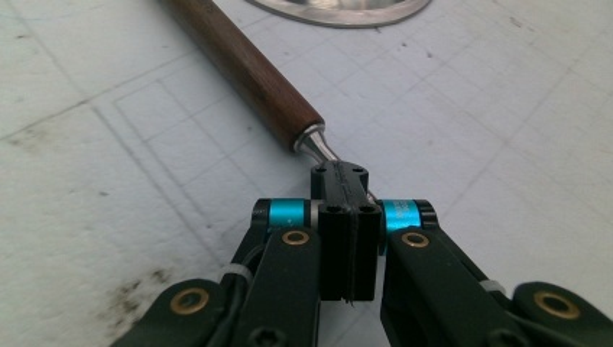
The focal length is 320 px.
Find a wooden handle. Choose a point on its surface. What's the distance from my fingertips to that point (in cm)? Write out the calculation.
Where the fingertips would meet: at (333, 194), depth ≈ 11.4 cm
Wooden handle: at (286, 112), depth ≈ 10.4 cm
Ahead = object depth - fingertip depth = 10.4 - 11.4 = -1.0 cm
Right of the fingertips ≈ -1.6 cm
Down from the fingertips ≈ -2.8 cm
Straight-line distance = √(ahead² + right² + down²) = √((-1.0)² + (-1.6)² + (-2.8)²) = 3.4 cm
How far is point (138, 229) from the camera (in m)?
0.100
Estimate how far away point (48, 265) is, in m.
0.091
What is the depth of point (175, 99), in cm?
12.6
